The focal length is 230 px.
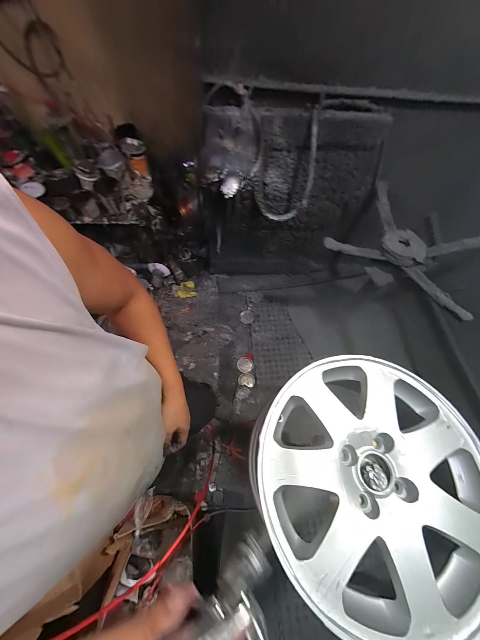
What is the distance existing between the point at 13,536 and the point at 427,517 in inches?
20.82

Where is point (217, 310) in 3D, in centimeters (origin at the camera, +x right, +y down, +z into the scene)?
(-15.8, -6.7, 161.8)

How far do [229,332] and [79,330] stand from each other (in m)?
1.346

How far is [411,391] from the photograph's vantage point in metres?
0.480

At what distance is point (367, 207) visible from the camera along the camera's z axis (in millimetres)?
1176

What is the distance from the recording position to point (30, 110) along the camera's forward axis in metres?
1.035

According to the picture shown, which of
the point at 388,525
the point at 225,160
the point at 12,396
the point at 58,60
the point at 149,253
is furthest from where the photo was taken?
the point at 149,253

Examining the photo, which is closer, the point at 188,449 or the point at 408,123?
the point at 408,123

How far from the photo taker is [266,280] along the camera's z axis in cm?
175.6

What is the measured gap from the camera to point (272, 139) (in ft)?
2.886

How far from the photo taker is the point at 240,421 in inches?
53.44

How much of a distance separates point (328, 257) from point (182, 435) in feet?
4.790

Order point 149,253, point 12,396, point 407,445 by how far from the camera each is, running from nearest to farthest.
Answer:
point 12,396, point 407,445, point 149,253

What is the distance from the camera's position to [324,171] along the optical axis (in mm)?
1030

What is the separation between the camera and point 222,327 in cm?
157.3

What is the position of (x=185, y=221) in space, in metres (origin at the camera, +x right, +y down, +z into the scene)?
(-0.307, -0.562, 1.319)

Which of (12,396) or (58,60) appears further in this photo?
(58,60)

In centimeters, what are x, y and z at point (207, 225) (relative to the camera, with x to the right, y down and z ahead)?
(-17.5, -51.4, 126.1)

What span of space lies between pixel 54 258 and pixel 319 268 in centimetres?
173.5

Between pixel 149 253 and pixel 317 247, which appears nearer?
pixel 317 247

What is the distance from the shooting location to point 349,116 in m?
0.843

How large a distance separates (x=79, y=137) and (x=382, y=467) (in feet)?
6.075

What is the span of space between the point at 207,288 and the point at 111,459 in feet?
4.850
